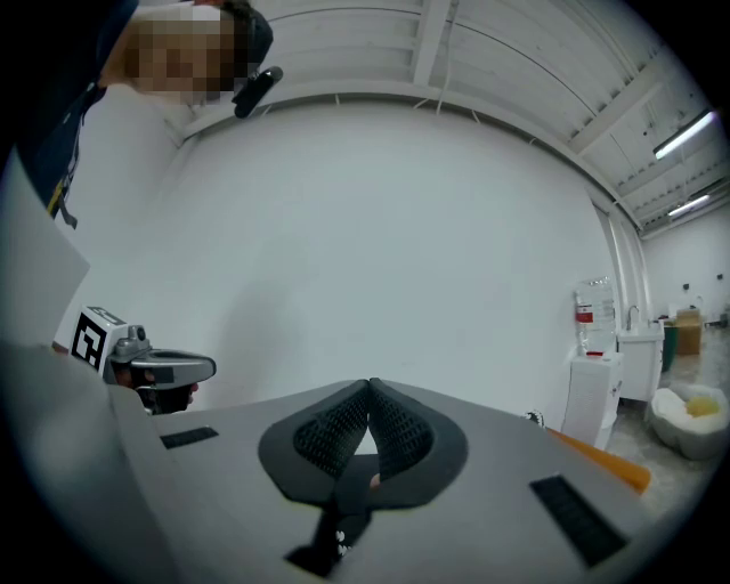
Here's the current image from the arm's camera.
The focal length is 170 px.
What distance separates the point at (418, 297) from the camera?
It's 0.710 m away.

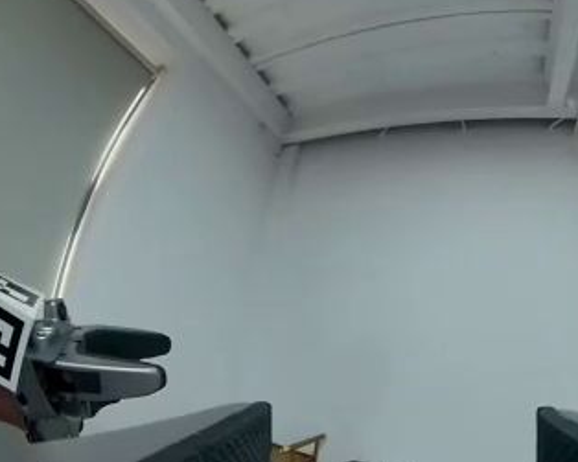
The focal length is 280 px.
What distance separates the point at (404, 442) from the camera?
It's 1.107 m away.

